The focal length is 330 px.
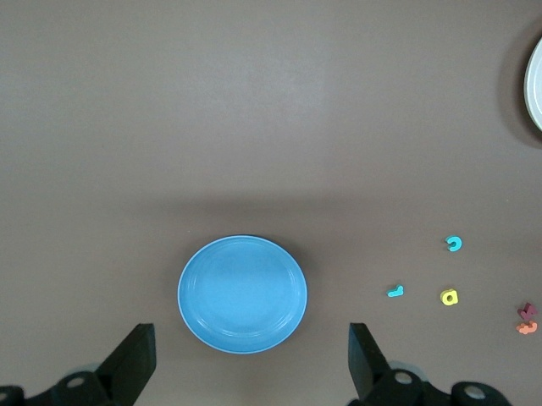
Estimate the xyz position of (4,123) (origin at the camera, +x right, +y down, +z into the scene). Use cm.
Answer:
(-38.1, -11.7, 46.2)

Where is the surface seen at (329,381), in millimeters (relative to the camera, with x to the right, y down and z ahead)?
(96, 305, 568)

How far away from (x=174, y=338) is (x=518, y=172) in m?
0.61

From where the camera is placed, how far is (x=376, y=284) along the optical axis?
532 mm

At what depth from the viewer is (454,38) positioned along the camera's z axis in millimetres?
458

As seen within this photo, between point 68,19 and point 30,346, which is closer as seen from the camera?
point 68,19

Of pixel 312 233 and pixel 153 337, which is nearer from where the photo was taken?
pixel 153 337

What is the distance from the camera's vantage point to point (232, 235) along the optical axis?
506mm

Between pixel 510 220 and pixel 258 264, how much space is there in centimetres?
40.6

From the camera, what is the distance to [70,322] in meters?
0.53

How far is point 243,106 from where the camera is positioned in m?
0.47

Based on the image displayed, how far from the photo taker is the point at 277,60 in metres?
0.46

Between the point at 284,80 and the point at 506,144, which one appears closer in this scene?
the point at 284,80

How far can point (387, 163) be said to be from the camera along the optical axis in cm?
49.2

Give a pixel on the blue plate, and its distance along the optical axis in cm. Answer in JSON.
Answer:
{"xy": [242, 293], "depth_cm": 52.1}

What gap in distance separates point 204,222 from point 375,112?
301 mm

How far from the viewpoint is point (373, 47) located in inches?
17.98

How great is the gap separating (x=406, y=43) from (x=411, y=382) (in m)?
0.48
